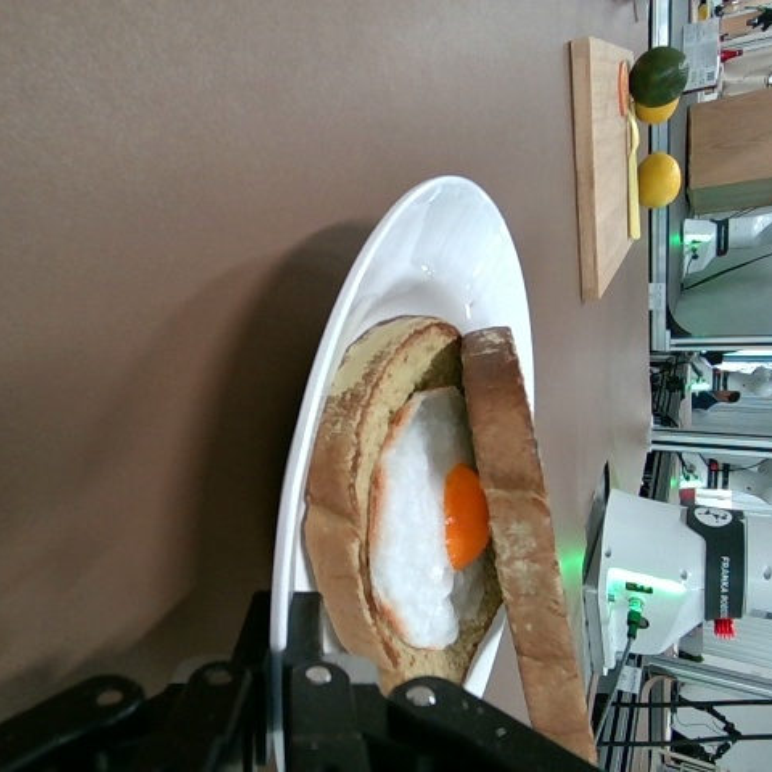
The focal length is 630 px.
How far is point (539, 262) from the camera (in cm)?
47.3
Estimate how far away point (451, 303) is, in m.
0.247
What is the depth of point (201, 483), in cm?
16.4
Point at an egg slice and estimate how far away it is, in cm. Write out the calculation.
Location: (427, 510)
Endpoints: (428, 391), (428, 648)
Size in the image = 648 - 391 = 257 px
Actual size ≈ 8.4 cm
Depth = focal length × actual size / size in the image = 630 × 8.4 / 257 = 20.6 cm
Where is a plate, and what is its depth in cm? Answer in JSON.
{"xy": [438, 258], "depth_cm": 22.8}
